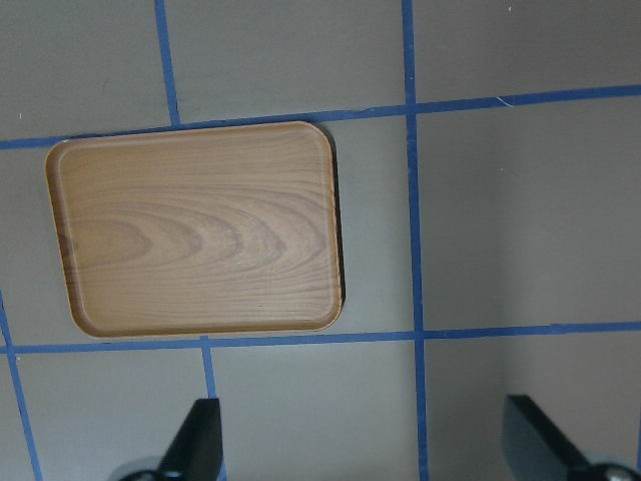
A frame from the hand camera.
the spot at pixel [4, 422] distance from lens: 23.0 inches.
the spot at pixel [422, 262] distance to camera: 19.6 inches.
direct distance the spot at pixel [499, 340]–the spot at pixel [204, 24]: 17.8 inches.
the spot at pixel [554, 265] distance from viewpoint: 19.1 inches.
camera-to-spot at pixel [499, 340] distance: 20.0 inches.
